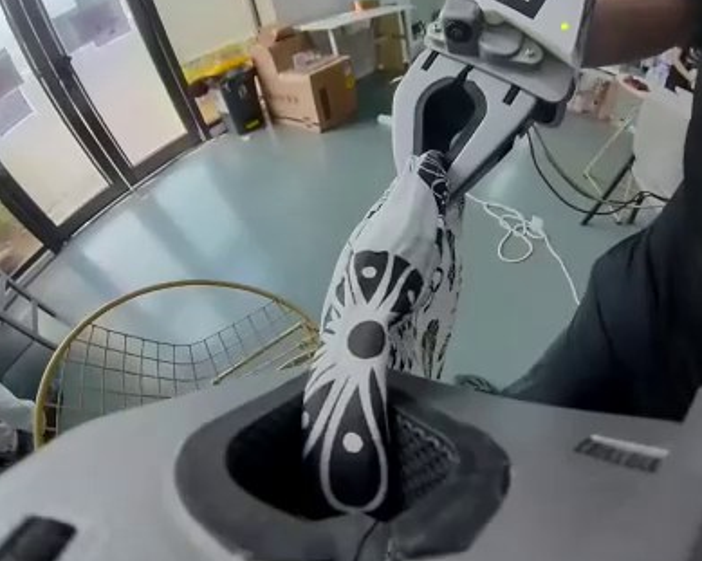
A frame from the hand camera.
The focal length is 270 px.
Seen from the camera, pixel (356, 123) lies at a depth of 181.7 cm.
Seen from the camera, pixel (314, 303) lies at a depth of 109.0 cm.
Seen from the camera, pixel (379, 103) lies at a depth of 198.2 cm.
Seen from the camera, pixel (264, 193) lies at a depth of 148.9 cm.
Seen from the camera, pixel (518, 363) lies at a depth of 85.9 cm.
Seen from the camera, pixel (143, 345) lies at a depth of 105.0 cm.
